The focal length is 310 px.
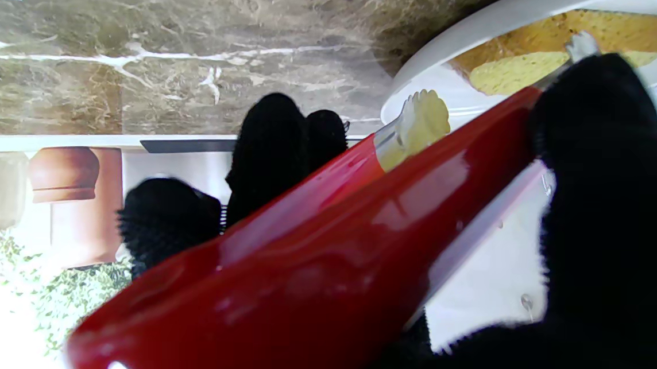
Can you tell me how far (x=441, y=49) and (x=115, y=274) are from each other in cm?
47.8

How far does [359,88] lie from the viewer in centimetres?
31.4

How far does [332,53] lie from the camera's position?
0.24 meters

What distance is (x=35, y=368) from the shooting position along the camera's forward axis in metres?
0.37

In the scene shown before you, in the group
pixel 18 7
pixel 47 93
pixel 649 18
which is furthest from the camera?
pixel 47 93

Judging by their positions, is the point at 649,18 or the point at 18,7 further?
the point at 649,18

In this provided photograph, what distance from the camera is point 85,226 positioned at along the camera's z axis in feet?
1.38

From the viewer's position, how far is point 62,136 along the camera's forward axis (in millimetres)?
356

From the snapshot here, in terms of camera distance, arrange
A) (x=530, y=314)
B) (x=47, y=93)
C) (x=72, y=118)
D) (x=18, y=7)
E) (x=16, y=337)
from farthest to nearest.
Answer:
(x=530, y=314) → (x=16, y=337) → (x=72, y=118) → (x=47, y=93) → (x=18, y=7)

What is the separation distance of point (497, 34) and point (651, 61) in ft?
0.62

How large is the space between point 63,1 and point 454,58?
0.24m

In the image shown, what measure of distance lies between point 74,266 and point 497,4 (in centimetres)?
53.9

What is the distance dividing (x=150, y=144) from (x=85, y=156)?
0.302 feet

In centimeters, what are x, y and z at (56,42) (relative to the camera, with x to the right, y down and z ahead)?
(-17.3, -9.0, 18.9)

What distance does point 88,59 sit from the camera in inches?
8.37

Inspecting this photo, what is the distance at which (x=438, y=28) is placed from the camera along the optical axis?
8.98 inches

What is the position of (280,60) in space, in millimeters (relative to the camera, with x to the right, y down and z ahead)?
(-38, -98, 244)

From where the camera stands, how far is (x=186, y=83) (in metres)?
0.26

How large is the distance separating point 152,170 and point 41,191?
0.14 meters

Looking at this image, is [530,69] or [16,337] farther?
[16,337]

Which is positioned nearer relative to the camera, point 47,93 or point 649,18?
point 649,18

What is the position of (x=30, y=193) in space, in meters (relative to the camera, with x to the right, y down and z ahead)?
(-0.393, 0.012, 0.394)

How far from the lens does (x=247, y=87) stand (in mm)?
284
